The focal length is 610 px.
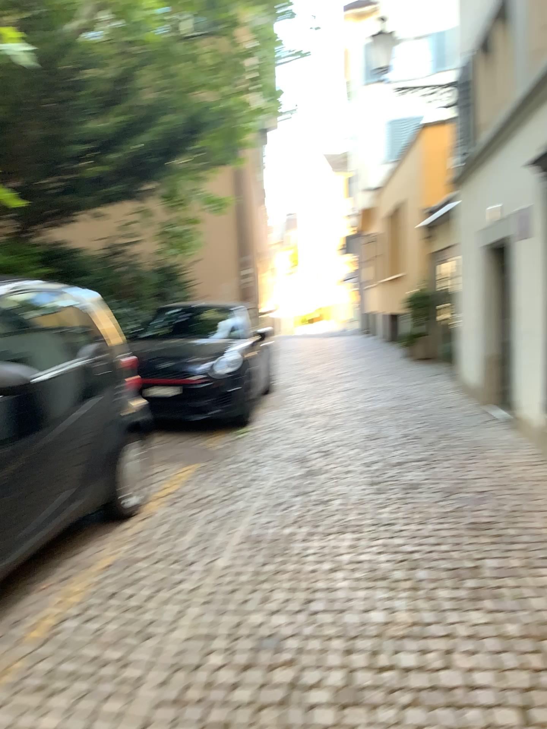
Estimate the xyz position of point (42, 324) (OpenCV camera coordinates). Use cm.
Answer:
(-137, -19, 362)

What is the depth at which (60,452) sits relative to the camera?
3117 millimetres

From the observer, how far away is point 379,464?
492 centimetres

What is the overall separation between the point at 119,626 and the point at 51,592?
521 mm

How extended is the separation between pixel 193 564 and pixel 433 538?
1311mm

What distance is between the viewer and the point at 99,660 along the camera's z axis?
2.36m

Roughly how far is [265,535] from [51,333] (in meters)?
1.75

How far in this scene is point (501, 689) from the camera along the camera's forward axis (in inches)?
80.8

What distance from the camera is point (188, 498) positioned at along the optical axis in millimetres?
4324

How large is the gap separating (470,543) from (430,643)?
1.02 meters

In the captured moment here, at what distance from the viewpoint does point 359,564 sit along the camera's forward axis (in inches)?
121

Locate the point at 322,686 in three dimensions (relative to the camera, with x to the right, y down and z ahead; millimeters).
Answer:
(174, 1156, 2125)

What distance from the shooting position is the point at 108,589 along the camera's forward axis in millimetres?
2961

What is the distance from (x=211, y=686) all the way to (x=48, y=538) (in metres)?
1.55

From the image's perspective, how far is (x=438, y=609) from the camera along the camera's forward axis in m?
2.56

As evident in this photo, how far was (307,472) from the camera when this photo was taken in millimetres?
4816

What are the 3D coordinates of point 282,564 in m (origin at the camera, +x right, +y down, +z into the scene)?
(0.05, 1.08, 3.15)
